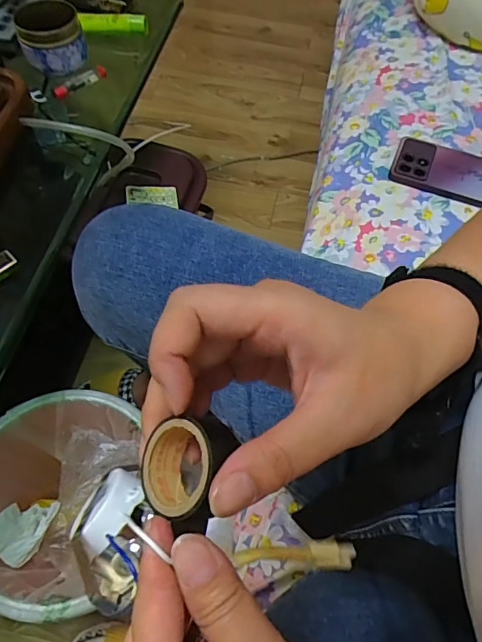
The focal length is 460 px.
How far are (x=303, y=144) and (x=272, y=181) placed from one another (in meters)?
0.170

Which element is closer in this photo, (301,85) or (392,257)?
(392,257)

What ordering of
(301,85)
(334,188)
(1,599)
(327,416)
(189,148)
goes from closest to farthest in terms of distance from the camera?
(327,416)
(1,599)
(334,188)
(189,148)
(301,85)

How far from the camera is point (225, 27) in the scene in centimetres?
153.6

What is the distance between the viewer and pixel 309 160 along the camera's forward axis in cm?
120.4

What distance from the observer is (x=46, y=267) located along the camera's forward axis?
73.3 centimetres

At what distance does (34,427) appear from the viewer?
2.008 ft

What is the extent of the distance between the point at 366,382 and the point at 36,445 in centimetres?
56.5

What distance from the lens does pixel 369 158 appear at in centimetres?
64.7

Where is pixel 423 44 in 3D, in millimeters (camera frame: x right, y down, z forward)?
(298, -451, 755)

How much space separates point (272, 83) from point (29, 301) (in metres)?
1.005

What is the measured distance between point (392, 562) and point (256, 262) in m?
0.259

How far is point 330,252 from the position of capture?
590 millimetres

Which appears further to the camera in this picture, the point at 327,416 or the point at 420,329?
the point at 420,329

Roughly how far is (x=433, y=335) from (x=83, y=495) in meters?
0.534

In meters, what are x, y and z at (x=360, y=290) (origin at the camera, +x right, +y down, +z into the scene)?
(0.110, -0.028, 0.423)

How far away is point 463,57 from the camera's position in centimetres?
73.9

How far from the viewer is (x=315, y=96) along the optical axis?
1327mm

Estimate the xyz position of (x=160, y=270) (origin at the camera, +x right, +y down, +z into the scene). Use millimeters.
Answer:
(-72, -45, 410)

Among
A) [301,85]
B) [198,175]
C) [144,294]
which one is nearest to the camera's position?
[144,294]

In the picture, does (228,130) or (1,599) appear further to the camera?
(228,130)

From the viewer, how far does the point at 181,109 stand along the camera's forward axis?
129.6cm

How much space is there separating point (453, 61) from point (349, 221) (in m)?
0.368
